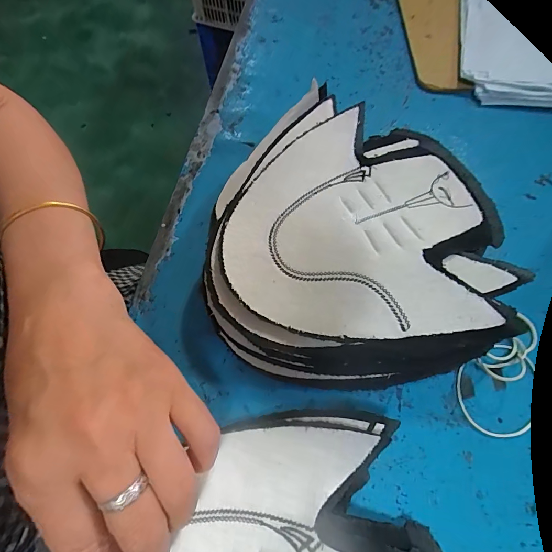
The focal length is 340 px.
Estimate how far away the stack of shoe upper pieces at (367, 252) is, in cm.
24.0
